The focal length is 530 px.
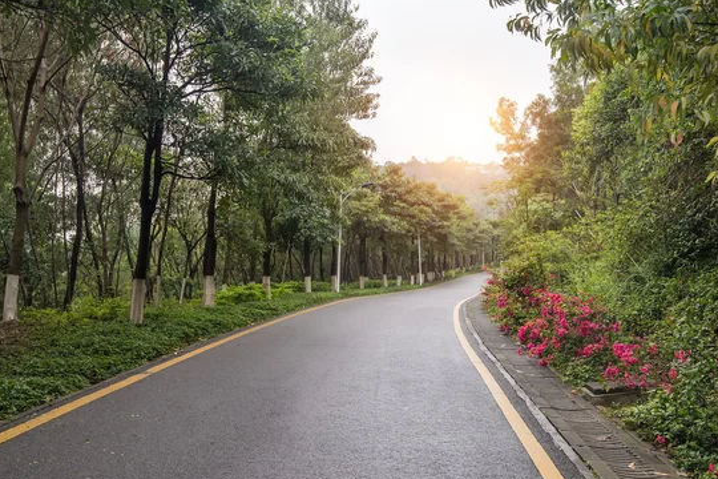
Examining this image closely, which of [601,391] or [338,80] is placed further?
[338,80]

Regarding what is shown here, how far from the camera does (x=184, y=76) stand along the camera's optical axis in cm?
1107

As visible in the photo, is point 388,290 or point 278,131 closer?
point 278,131

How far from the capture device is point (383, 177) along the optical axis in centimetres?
3532

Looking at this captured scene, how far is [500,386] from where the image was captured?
592cm

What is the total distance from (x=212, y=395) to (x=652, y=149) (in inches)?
317

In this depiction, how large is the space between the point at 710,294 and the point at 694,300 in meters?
0.20

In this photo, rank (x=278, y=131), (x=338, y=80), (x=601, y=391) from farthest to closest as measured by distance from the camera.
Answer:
(x=338, y=80) → (x=278, y=131) → (x=601, y=391)

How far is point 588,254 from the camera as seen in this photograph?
1373 centimetres

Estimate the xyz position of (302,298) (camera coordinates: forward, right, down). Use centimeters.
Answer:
(1980, -209, 220)

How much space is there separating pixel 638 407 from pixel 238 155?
27.1 feet

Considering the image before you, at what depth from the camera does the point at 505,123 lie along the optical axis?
91.6ft

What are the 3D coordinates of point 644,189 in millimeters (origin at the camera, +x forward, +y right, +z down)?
(9598, 5237, -916)

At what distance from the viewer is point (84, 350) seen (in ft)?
22.7

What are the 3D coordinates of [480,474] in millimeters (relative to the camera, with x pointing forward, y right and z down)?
(3369, 778, 1500)

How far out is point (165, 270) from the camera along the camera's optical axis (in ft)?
107

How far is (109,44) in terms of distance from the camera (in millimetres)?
12878

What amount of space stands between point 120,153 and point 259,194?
865 centimetres

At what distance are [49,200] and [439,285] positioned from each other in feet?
98.3

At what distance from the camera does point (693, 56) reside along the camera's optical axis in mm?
2958

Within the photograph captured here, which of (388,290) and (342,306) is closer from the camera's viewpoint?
(342,306)

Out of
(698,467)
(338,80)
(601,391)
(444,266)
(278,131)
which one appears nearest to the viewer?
(698,467)

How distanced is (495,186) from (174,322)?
21002 mm
